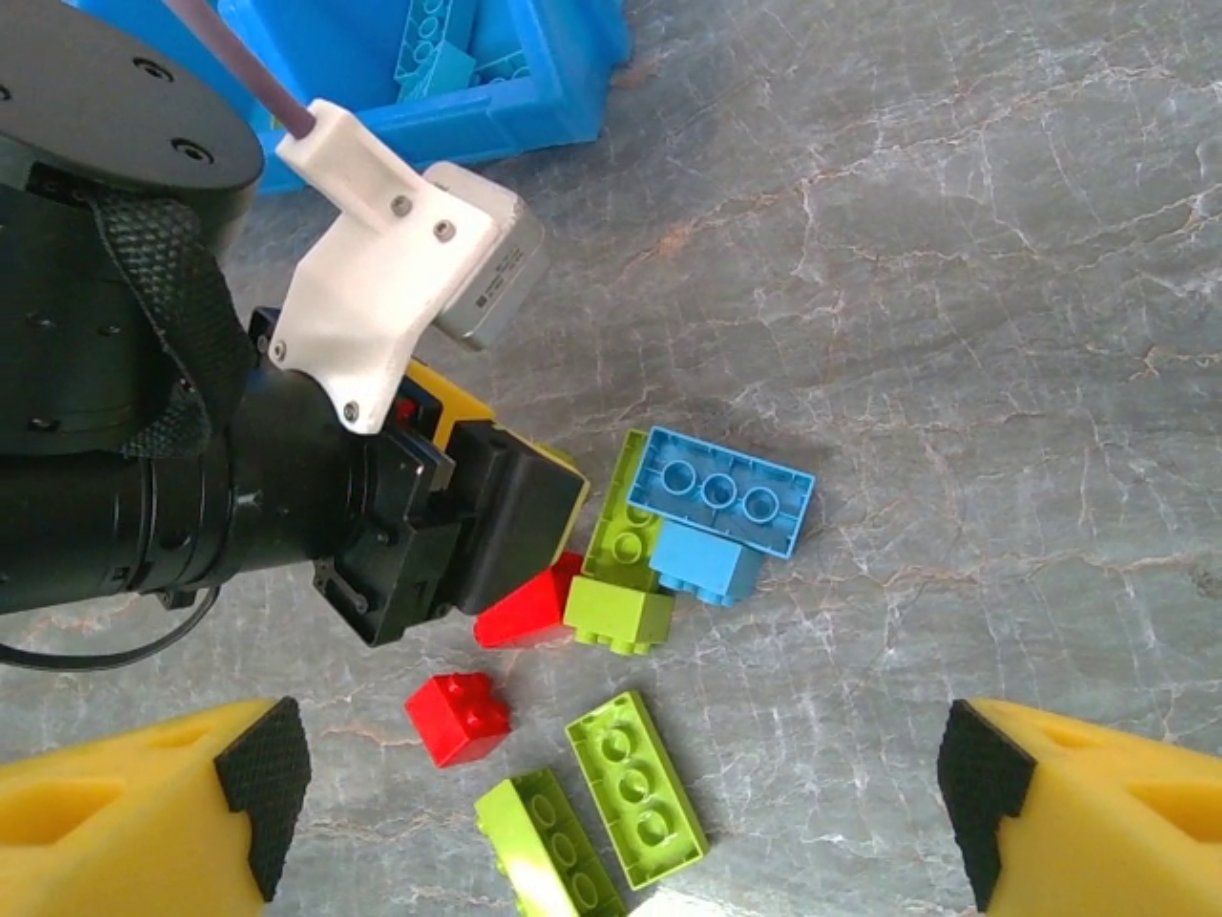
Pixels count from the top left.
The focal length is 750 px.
The estimated width of the light blue brick near 732,495 is 32 mm.
The depth of the light blue brick near 732,495 is 279 mm.
The depth of the long lime brick near 642,801 is 279 mm.
